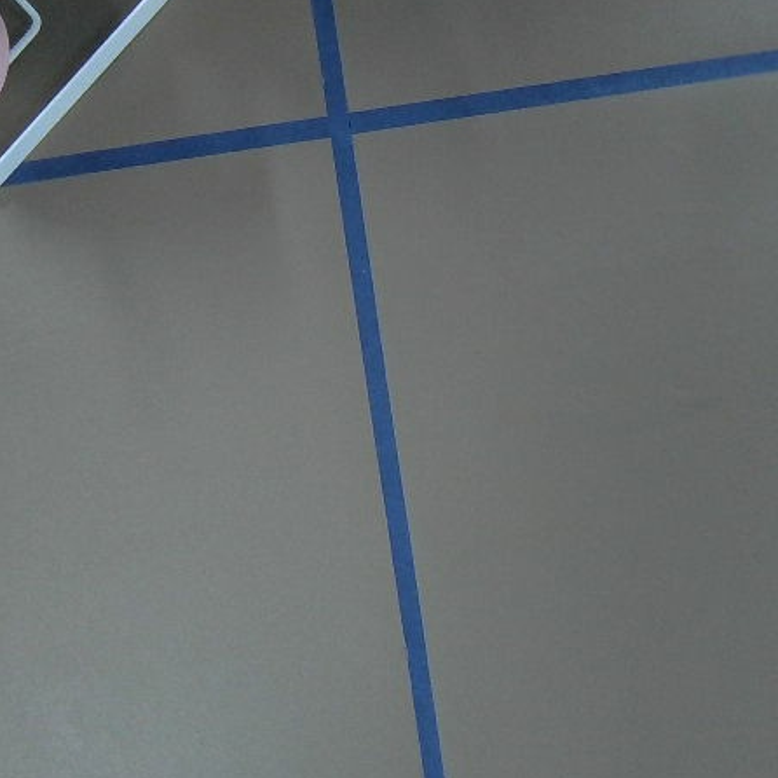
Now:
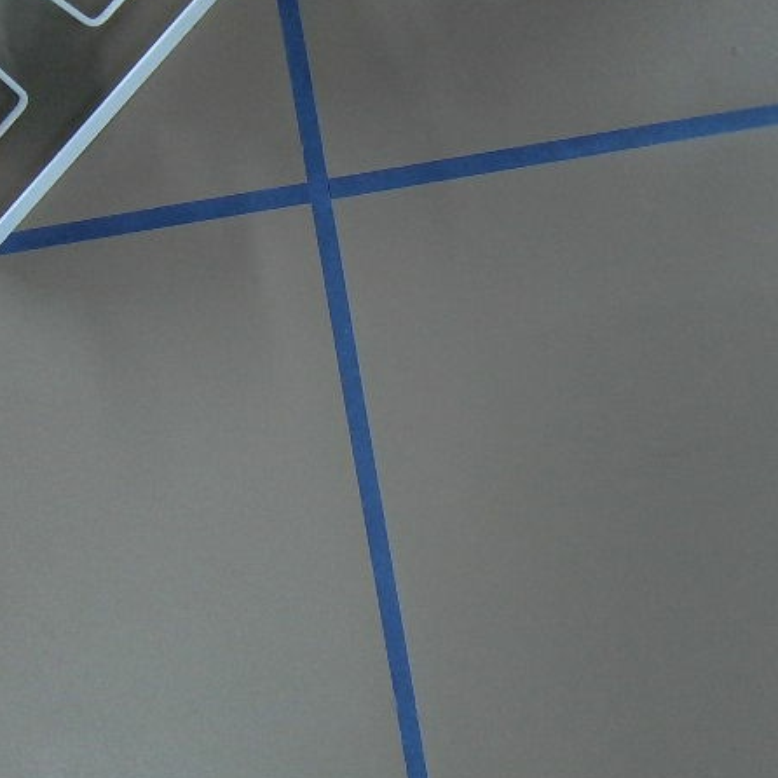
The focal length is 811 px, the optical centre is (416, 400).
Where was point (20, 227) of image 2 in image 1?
[31, 157]
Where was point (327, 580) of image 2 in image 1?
[339, 526]
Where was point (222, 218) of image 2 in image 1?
[239, 152]
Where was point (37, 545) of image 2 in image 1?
[44, 484]
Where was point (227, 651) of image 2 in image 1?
[237, 597]
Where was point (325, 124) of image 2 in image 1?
[347, 56]
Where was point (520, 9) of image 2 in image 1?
out of view
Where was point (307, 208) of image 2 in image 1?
[327, 142]
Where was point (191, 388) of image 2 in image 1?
[204, 327]
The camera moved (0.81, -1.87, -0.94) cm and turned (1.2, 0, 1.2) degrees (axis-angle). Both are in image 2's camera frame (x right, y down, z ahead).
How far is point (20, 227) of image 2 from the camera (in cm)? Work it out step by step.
Same point in image 1: (31, 157)
Lens distortion: small
Corrected for the turn = (31, 157) rotated by (-1.2, 0, -1.2) degrees = (28, 183)
Shift in y = 183 − 227 = -44 px
Pixels from centre = 183 − 400 = -217 px
Depth = (focal length × move down − pixels from centre × move ahead) / shift = (811 × (-1.87) − (-217) × (-0.94)) / (-44) = (-1516.57 − 203.98) / (-44) = -1720.55 / (-44) = 39.1 cm
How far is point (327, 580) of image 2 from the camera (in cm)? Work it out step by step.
Same point in image 1: (339, 526)
Lens distortion: small
Corrected for the turn = (339, 526) rotated by (-1.2, 0, -1.2) degrees = (342, 545)
Shift in y = 545 − 580 = -35 px
Pixels from centre = 545 − 400 = 145 px
Depth = (focal length × move down − pixels from centre × move ahead) / shift = (811 × (-1.87) − 145 × (-0.94)) / (-35) = (-1516.57 − (-136.3)) / (-35) = -1380.27 / (-35) = 39.4 cm
